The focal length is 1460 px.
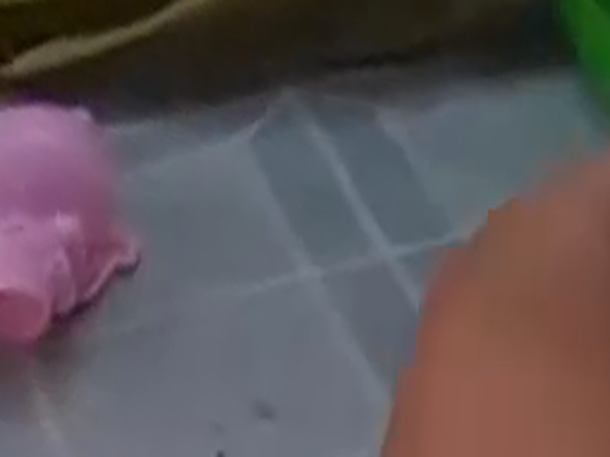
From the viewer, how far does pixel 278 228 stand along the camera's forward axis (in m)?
0.53

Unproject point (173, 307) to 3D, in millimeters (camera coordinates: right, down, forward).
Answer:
(-45, 27, 503)

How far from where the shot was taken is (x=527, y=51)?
1.929 ft

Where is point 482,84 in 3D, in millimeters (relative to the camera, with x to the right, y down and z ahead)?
(67, -54, 555)

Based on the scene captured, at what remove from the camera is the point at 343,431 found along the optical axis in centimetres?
46.5

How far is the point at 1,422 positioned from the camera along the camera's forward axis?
1.523 feet

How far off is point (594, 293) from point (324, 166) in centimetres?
28.8

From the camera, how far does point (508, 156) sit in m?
0.54

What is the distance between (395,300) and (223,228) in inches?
2.62

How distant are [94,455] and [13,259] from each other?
0.218 feet

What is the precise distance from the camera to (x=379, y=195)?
0.55 meters

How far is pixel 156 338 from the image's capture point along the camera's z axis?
1.607 feet

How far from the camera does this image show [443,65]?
21.99 inches

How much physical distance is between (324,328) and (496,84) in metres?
0.12

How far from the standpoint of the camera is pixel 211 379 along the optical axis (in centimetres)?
47.9

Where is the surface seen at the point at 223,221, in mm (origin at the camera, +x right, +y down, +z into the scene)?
(-29, -2, 525)

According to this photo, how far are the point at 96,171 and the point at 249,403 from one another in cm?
10.3
